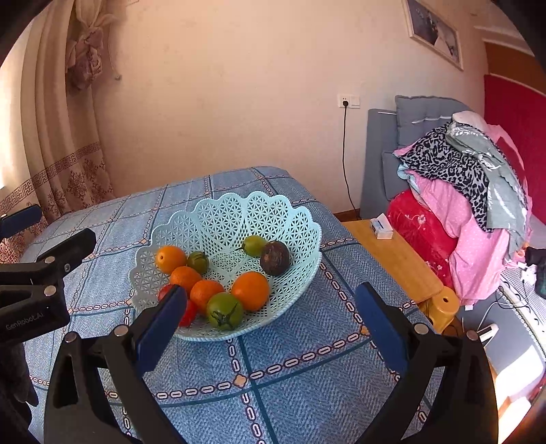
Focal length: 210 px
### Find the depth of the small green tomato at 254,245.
258 millimeters

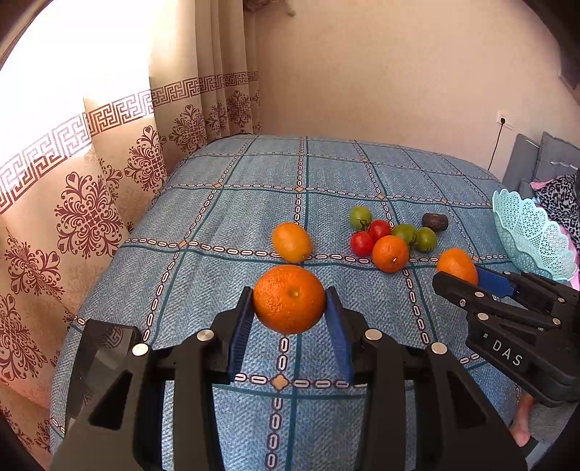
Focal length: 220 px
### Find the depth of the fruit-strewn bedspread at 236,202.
304 millimeters

